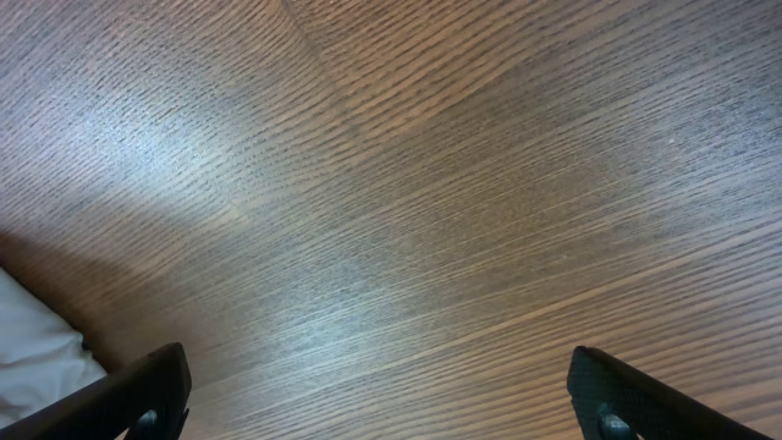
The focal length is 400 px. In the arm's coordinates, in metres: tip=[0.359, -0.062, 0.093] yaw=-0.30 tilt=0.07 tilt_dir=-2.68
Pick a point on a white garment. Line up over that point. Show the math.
White garment: at (50, 368)
Where the gripper would land: (400, 192)
Error right in the picture: about -0.227 m
Error up in the picture: about -0.132 m
Picture right, in the arm's axes = (cos(yaw), sin(yaw)) = (cos(-0.30), sin(-0.30)) = (0.955, -0.296)
Picture up, in the arm's axes = (-sin(yaw), cos(yaw)) = (0.296, 0.955)
Move = error right * picture right + error up * picture up = -0.227 * (0.955, -0.296) + (-0.132) * (0.296, 0.955) = (-0.256, -0.059) m
New position = tip + move = (0.359, -0.062) + (-0.256, -0.059) = (0.103, -0.121) m
Distance to move = sqrt((-0.256)^2 + (-0.059)^2) = 0.263 m
Already lined up (within 0.02 m)? 0.263 >= 0.02, so no
